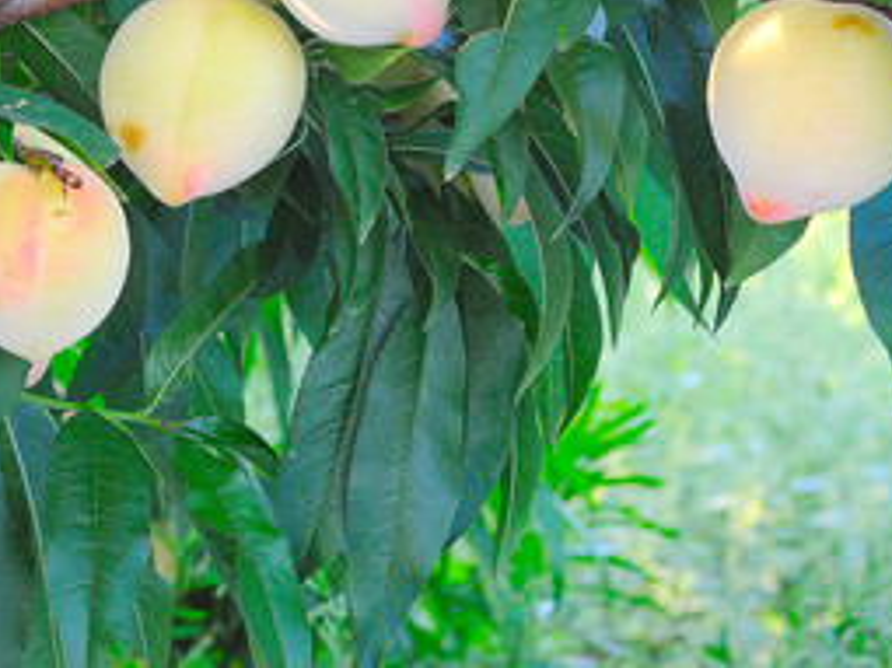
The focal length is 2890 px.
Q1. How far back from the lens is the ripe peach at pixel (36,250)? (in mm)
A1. 954 millimeters

